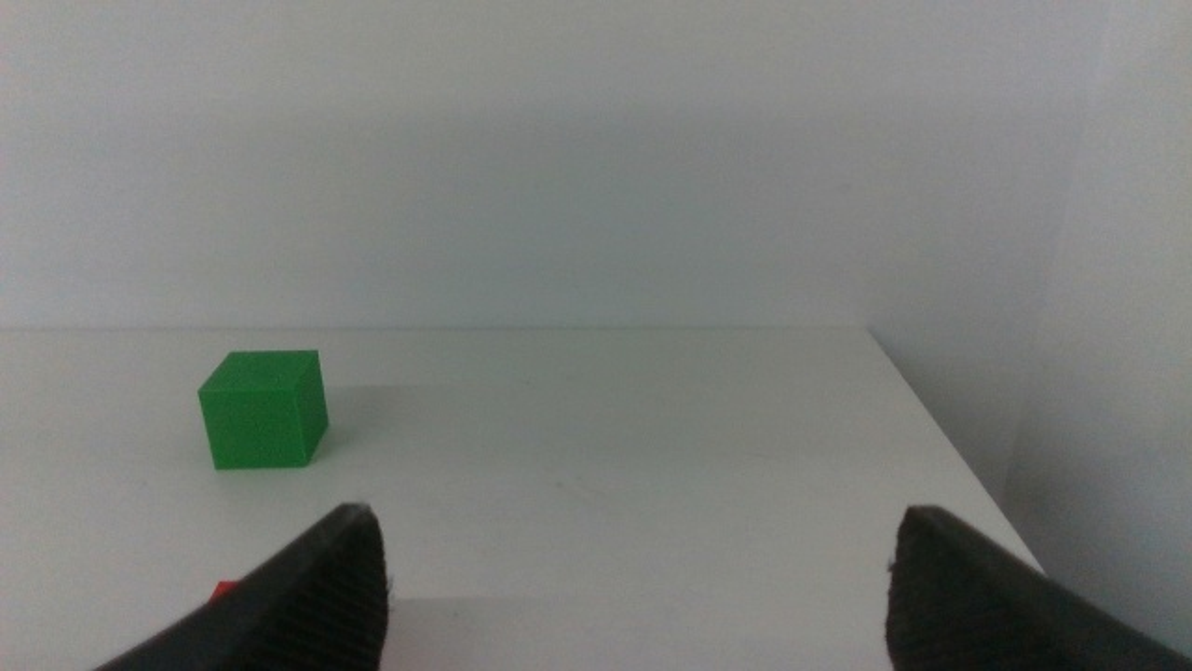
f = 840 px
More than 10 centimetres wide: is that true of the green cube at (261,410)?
No.

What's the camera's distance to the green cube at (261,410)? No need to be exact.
18 inches from the camera.

